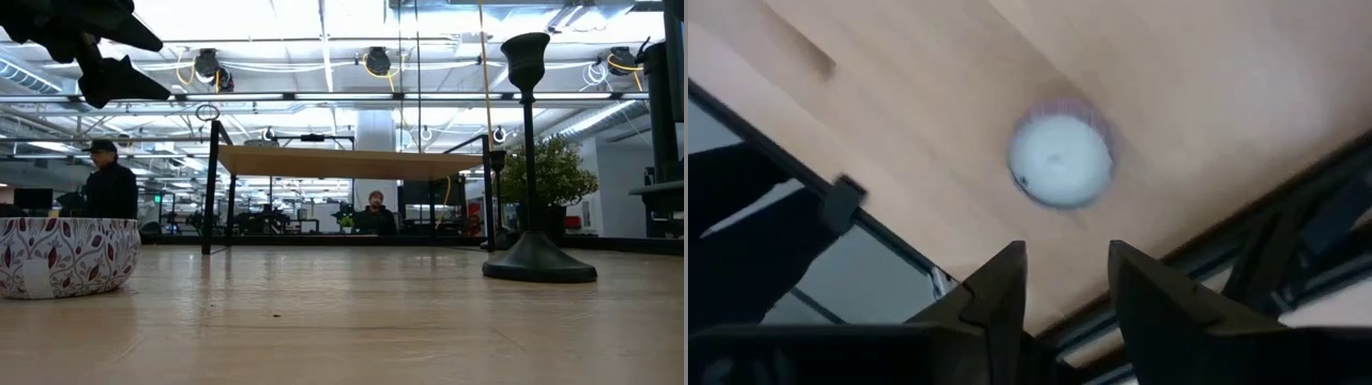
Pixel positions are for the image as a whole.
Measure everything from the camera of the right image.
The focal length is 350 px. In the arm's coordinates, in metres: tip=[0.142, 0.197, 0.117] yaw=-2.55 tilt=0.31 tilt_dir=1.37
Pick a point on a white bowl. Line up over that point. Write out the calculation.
White bowl: pixel (1061, 160)
Where the gripper would land: (1089, 138)
Offset right in the picture: about -0.013 m
Offset up in the picture: about -0.013 m
Picture right, in the arm's axes = (cos(yaw), sin(yaw)) = (cos(-2.55), sin(-2.55)) = (-0.830, -0.558)
Picture up, in the arm's axes = (-sin(yaw), cos(yaw)) = (0.558, -0.830)
Move = offset right * picture right + offset up * picture up = -0.013 * (-0.830, -0.558) + (-0.013) * (0.558, -0.830) = (0.004, 0.018) m
Target = tip + move = (0.142, 0.197) + (0.004, 0.018) = (0.146, 0.215) m
Length of the move = sqrt(0.004^2 + 0.018^2) = 0.018 m
Lined up already (within 0.02 m)? 0.018 < 0.02, so yes
